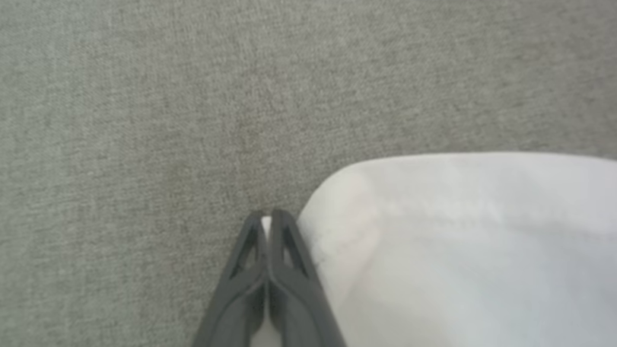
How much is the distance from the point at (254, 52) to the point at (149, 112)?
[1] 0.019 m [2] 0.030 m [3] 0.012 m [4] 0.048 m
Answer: 2
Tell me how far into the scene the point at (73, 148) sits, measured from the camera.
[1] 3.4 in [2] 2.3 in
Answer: 1
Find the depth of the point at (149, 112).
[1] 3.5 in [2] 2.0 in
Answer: 1
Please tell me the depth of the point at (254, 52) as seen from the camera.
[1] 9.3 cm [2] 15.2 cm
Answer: 1
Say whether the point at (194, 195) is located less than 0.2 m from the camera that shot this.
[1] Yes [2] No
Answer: 1
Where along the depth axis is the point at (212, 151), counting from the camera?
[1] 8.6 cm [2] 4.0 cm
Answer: 1
